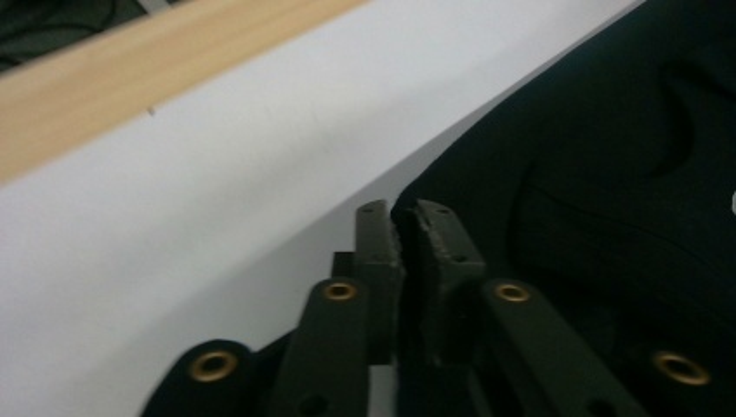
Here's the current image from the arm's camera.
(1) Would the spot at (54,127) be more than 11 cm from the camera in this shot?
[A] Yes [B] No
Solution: A
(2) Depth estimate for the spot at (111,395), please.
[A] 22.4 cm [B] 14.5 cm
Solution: B
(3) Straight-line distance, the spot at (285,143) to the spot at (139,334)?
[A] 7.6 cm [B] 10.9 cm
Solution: B
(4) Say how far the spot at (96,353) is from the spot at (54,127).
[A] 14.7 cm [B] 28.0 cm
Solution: A
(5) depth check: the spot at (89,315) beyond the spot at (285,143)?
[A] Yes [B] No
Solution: B
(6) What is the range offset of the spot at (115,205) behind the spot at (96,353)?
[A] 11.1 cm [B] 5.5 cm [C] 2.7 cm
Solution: C
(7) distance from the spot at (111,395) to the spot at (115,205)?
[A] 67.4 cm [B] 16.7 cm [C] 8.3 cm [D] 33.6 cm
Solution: C
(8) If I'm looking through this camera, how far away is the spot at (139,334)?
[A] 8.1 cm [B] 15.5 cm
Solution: B
